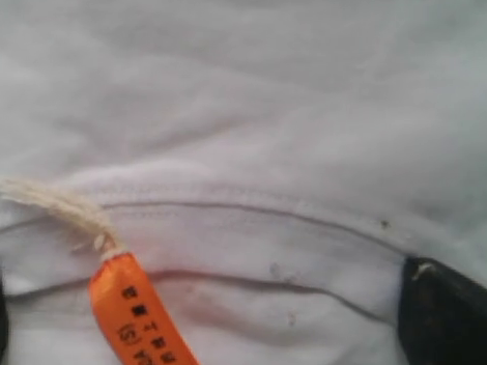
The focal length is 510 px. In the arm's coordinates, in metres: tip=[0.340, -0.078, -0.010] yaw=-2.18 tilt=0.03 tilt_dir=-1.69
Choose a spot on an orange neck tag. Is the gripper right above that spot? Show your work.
Orange neck tag: at (143, 345)
Going straight down, the gripper lands at: (201, 291)
Error right in the picture ≈ -0.012 m
Error up in the picture ≈ -0.004 m
Picture right, in the arm's axes = (cos(yaw), sin(yaw)) = (cos(-2.18), sin(-2.18)) = (-0.572, -0.820)
Picture up, in the arm's axes = (-sin(yaw), cos(yaw)) = (0.820, -0.572)
Move = error right · picture right + error up · picture up = -0.012 · (-0.572, -0.820) + (-0.004) · (0.820, -0.572) = (0.004, 0.012) m
Goal = tip + move = (0.340, -0.078) + (0.004, 0.012) = (0.344, -0.066) m
Distance to move = √(0.004² + 0.012²) = 0.013 m
Lined up (within 0.02 m)? 0.013 < 0.02, so yes
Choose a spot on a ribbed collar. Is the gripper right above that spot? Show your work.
Ribbed collar: at (301, 223)
Going straight down, the gripper lands at: (201, 291)
Error right in the picture ≈ 0.023 m
Error up in the picture ≈ 0.017 m
Picture right, in the arm's axes = (cos(yaw), sin(yaw)) = (cos(-2.18), sin(-2.18)) = (-0.572, -0.820)
Picture up, in the arm's axes = (-sin(yaw), cos(yaw)) = (0.820, -0.572)
Move = error right · picture right + error up · picture up = 0.023 · (-0.572, -0.820) + 0.017 · (0.820, -0.572) = (0.001, -0.029) m
Goal = tip + move = (0.340, -0.078) + (0.001, -0.029) = (0.341, -0.107) m
Distance to move = √(0.001² + (-0.029)²) = 0.029 m
Lined up (within 0.02 m)? 0.029 ≥ 0.02, so no
